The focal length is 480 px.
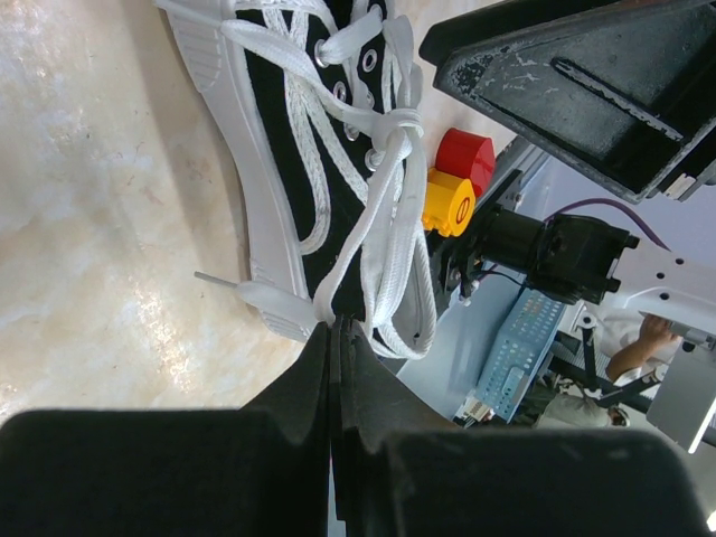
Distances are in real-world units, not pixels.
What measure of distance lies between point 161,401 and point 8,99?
15.1cm

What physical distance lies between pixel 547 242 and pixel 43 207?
46.9cm

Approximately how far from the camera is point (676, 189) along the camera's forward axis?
0.559ft

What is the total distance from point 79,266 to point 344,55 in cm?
11.9

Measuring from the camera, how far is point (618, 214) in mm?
789

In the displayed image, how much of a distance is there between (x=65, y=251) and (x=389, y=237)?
0.110 m

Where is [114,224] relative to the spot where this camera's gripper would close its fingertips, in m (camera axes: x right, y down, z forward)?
(-0.083, -0.035, 0.024)

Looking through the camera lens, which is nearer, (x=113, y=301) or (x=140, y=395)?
(x=113, y=301)

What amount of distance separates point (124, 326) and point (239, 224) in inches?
2.73

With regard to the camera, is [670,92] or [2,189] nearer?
[2,189]

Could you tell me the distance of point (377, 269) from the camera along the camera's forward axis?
0.521 feet

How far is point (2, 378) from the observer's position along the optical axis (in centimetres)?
15.9

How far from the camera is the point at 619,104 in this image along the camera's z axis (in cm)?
15.8

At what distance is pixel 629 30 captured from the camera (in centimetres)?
14.7

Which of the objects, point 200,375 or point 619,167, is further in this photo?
point 200,375

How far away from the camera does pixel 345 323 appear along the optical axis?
139mm

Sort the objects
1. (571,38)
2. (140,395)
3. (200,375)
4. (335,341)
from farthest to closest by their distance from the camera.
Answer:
(200,375) → (140,395) → (571,38) → (335,341)

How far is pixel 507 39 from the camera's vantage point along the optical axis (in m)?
0.149

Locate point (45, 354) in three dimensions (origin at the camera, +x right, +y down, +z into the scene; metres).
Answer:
(-0.113, 0.031, 0.169)

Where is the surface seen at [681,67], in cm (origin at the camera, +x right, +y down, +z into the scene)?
(10.1, -6.3, 15.3)

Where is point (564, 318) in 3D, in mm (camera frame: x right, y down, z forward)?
(610, 148, 1453)

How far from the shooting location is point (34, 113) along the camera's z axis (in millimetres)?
136

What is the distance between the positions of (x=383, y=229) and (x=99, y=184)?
0.099 m

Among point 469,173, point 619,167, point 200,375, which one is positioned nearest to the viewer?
point 619,167

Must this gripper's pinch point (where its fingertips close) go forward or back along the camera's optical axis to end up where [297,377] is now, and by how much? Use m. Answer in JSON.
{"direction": "back", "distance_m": 0.053}

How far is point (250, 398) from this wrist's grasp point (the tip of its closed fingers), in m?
0.174

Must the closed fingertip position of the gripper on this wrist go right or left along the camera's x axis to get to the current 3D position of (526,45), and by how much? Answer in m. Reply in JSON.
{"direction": "right", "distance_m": 0.057}
